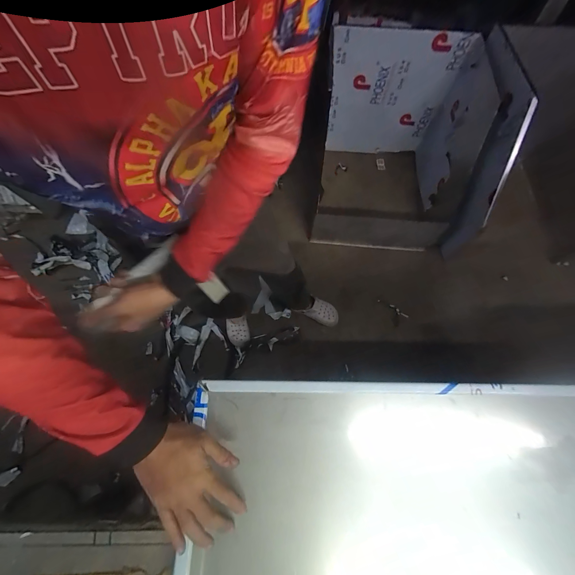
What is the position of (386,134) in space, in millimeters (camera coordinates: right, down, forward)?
(594, -920, 1520)

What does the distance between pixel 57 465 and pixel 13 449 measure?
8.85 inches

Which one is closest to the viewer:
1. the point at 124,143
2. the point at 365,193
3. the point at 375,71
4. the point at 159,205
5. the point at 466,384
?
the point at 124,143

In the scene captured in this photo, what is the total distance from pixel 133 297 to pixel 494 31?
1694 mm

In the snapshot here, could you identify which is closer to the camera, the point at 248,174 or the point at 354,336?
the point at 248,174

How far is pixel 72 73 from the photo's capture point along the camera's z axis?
0.168 meters

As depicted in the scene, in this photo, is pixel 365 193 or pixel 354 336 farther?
pixel 365 193

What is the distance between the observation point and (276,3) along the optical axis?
0.199 metres

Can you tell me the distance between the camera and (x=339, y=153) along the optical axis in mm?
1631

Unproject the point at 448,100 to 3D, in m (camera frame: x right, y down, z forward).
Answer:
(0.834, -0.969, 1.306)

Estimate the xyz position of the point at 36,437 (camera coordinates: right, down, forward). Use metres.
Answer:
(-1.076, 0.642, 1.083)

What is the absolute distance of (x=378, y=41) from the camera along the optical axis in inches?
47.06

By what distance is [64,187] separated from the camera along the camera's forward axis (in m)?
0.241

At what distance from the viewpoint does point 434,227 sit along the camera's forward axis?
122.0cm

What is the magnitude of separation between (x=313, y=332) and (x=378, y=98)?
1307mm

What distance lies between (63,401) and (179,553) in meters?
0.249

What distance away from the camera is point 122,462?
42.71 inches

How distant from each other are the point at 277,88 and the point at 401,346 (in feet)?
4.312

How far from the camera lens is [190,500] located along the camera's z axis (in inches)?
12.83

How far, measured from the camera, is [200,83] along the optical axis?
20.8 centimetres

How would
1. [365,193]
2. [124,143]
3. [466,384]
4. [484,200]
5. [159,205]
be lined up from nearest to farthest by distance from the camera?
1. [124,143]
2. [159,205]
3. [466,384]
4. [484,200]
5. [365,193]

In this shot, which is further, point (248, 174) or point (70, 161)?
point (248, 174)

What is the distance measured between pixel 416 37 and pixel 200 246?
1.502 meters
